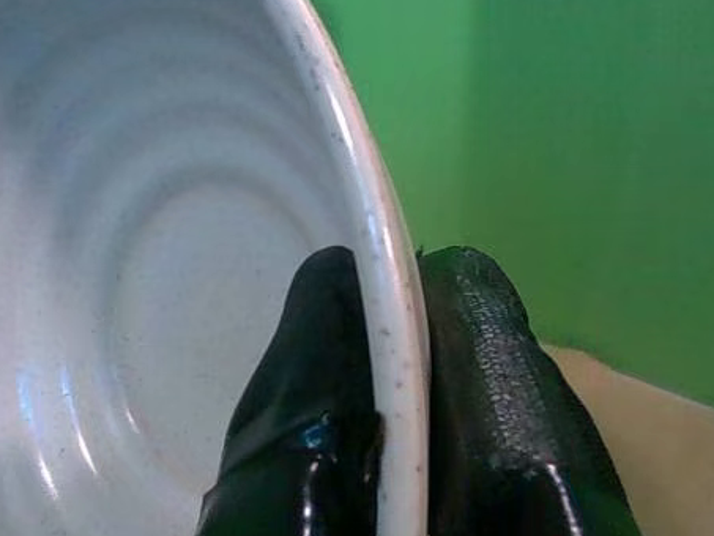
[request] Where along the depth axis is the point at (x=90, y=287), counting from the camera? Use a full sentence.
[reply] Looking through the camera, the point at (x=90, y=287) is about 15.0 cm away.
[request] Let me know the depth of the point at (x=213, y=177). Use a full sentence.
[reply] The z-distance from the camera to the point at (x=213, y=177) is 12.7 cm.
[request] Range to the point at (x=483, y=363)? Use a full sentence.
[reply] The point at (x=483, y=363) has a depth from the camera of 6.6 cm.
